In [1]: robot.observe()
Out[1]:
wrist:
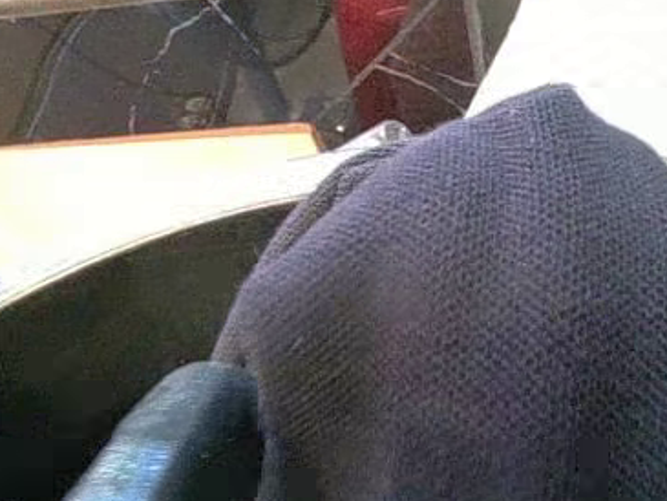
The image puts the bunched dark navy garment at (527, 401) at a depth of 68 mm.
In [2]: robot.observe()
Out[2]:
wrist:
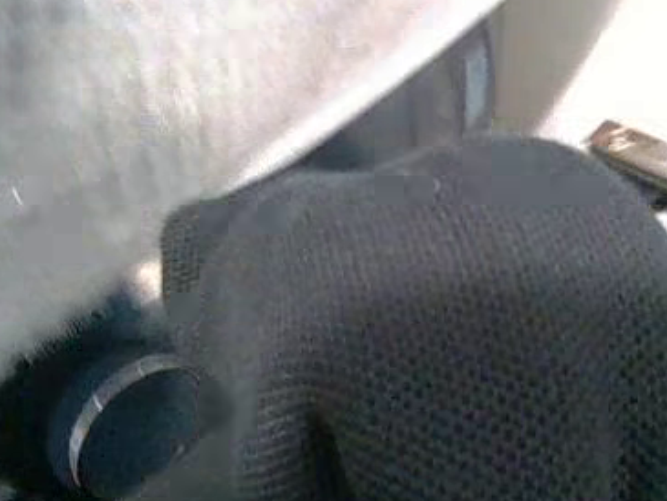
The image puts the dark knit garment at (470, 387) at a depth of 55 mm.
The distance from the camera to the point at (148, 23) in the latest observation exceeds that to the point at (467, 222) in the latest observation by 86 mm.
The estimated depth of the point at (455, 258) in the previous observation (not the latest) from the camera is 73 mm.
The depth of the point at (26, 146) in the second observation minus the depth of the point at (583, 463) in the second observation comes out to 92 mm.
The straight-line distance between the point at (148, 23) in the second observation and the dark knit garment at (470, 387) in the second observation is 114 mm.
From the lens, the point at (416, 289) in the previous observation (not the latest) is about 74 mm away.
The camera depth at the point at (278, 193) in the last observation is 77 mm.
